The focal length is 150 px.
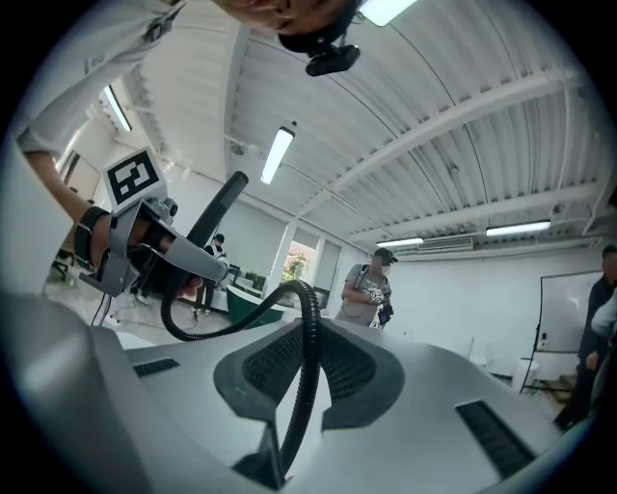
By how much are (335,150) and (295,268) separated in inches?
113.60

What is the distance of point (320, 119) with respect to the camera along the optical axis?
127.9cm

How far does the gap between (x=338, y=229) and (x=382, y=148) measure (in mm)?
2457

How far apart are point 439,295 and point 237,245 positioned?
493.8 cm

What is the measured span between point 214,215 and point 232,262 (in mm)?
3348

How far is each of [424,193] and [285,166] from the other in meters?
2.212

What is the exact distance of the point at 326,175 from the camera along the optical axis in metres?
2.098

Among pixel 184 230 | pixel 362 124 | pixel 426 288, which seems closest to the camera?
pixel 362 124

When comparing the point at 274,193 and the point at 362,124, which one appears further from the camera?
the point at 274,193

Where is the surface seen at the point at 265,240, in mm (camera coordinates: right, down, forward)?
(-1149, -212, 3497)

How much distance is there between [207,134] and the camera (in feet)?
5.211

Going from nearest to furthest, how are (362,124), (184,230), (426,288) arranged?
(362,124) → (184,230) → (426,288)

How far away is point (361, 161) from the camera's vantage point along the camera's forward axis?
1.705 meters

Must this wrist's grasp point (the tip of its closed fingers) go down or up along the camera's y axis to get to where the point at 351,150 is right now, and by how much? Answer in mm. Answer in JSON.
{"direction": "up", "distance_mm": 1295}

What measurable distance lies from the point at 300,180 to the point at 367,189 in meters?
1.130

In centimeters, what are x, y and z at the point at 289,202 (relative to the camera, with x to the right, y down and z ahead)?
(-48.4, -102.2, 304.5)

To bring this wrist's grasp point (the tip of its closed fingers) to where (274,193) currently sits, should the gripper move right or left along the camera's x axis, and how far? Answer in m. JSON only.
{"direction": "left", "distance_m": 0.768}

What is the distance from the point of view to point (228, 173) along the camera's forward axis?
2.421m

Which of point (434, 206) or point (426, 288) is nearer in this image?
point (434, 206)

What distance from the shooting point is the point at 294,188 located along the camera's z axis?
257.6cm

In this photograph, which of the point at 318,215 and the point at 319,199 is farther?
the point at 318,215

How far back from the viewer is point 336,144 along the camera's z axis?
61.13 inches

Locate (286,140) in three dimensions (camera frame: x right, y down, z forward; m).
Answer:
(-0.261, -1.126, 1.289)

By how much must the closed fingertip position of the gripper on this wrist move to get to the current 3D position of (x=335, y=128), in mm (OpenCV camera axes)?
(276, -1412, 1250)

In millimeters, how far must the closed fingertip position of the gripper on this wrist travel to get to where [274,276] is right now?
3480

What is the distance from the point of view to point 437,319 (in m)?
2.592

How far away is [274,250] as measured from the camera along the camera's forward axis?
357.6cm
